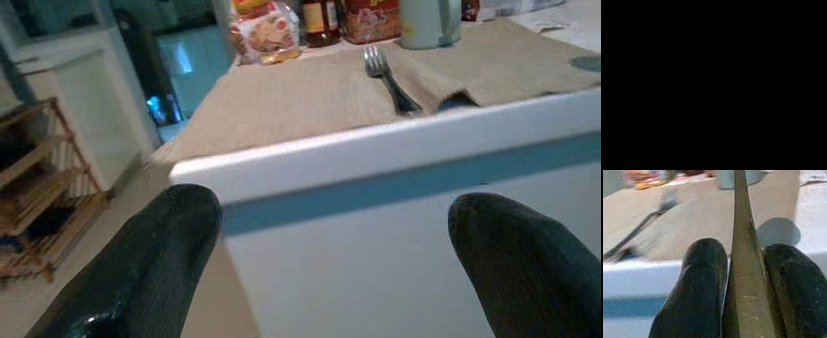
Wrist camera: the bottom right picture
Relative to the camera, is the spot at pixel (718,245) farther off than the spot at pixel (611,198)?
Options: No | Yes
No
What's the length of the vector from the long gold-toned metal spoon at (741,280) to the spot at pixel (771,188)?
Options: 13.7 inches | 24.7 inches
13.7 inches
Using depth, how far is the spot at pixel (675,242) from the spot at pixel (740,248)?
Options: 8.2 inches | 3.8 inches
8.2 inches
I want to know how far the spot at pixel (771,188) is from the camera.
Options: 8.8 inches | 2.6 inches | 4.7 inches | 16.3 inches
16.3 inches
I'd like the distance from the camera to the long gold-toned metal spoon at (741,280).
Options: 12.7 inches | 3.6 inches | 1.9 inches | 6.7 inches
3.6 inches
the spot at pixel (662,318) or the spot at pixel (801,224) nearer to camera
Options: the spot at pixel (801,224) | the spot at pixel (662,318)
the spot at pixel (662,318)
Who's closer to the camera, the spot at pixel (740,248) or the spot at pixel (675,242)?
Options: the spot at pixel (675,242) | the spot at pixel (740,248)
the spot at pixel (740,248)
